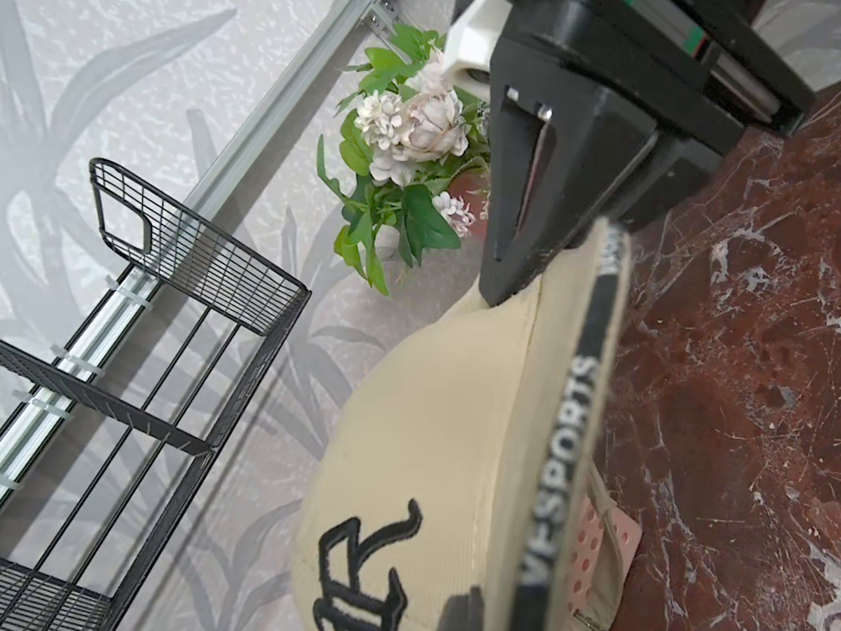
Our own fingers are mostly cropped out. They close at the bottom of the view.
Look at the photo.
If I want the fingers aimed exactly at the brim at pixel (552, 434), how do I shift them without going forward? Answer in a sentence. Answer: That's 9 mm right and 39 mm up.
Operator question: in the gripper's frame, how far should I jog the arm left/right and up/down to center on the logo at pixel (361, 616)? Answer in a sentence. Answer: It's 34 mm left and 33 mm down in the gripper's frame.
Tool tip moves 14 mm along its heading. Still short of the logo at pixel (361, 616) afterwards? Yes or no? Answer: Yes
